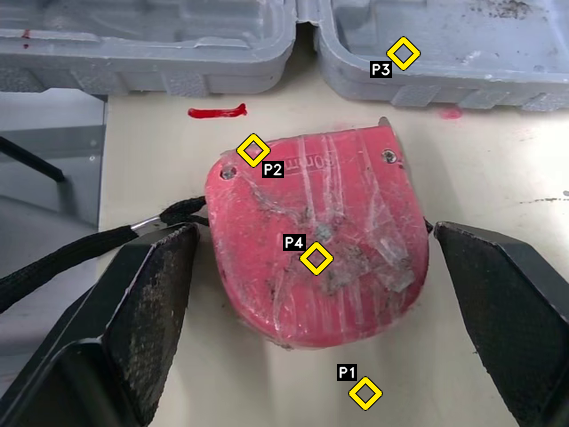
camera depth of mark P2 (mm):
94
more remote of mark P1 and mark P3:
mark P3
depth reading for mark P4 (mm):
84
